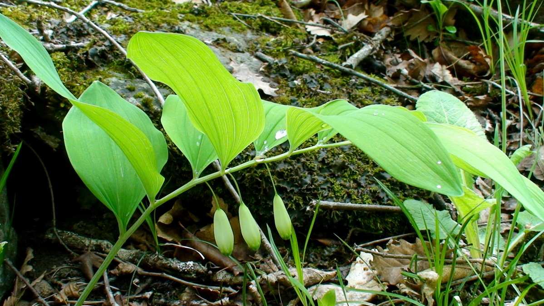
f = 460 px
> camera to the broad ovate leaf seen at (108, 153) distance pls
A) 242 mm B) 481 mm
A
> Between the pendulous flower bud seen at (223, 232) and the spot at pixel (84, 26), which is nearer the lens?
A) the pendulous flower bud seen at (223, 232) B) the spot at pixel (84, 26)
A
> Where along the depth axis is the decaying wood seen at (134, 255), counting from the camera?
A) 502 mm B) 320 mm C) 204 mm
B
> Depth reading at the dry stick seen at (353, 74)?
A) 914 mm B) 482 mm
B
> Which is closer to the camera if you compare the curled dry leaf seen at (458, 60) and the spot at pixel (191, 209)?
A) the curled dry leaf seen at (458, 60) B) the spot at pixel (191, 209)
B
